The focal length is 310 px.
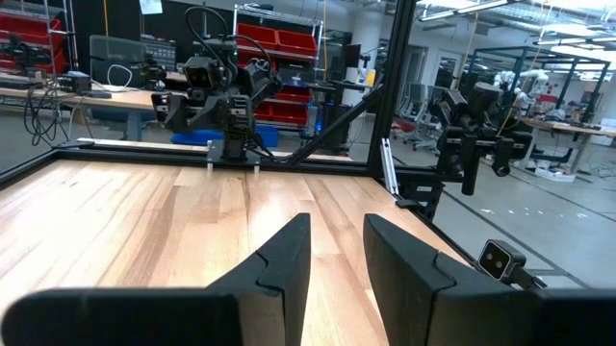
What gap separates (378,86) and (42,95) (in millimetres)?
1923

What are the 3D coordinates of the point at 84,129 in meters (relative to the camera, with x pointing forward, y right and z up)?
(2.545, -1.869, 0.386)

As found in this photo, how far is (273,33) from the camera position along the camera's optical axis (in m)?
4.142

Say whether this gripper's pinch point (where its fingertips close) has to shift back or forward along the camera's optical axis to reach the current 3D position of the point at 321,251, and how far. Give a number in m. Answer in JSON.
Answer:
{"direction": "forward", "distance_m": 0.363}

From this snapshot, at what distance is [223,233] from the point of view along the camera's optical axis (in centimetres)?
48.4

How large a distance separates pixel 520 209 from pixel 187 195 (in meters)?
3.682

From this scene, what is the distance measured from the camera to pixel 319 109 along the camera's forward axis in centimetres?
427.4

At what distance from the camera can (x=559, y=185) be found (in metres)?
4.397

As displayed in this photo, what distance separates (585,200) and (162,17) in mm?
5999

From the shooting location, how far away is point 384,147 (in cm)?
80.5

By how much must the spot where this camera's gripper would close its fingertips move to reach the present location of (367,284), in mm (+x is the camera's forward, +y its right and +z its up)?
(303, 65, -124)

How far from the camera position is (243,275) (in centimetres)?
6.5

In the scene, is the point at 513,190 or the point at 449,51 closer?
the point at 513,190

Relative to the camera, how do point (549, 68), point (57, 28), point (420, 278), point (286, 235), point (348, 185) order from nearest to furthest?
point (420, 278) → point (286, 235) → point (348, 185) → point (57, 28) → point (549, 68)

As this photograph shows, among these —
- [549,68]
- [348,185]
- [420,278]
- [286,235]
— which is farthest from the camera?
[549,68]

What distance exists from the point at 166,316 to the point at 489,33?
596.9cm

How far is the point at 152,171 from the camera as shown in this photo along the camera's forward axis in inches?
26.81

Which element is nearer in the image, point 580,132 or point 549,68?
point 580,132

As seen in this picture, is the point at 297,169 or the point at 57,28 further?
the point at 57,28

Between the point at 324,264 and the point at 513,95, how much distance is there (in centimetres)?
497.3

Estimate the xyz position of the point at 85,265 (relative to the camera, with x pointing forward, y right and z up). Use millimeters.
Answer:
(372, -272, -108)

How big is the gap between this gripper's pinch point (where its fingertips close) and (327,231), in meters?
0.432

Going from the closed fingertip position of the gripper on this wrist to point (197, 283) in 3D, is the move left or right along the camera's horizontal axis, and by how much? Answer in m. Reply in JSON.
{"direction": "left", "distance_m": 0.145}

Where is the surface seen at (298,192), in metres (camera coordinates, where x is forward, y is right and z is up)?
(0.684, -0.026, -0.037)

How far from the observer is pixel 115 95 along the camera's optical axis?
197.4cm

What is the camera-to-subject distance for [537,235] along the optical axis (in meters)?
2.706

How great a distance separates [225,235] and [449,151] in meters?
0.661
